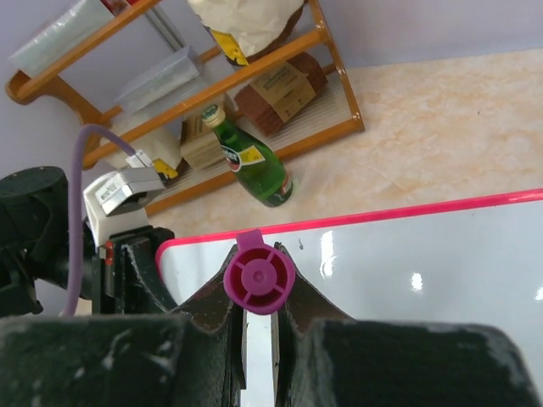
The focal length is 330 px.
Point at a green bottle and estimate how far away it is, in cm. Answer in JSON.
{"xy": [255, 165], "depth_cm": 46.0}
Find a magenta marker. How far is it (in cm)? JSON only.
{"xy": [260, 275], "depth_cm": 7.7}
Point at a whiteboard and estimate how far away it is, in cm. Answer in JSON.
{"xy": [461, 260], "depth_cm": 18.2}
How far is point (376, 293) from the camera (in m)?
0.207
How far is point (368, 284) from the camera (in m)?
0.208
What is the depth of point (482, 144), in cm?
41.7
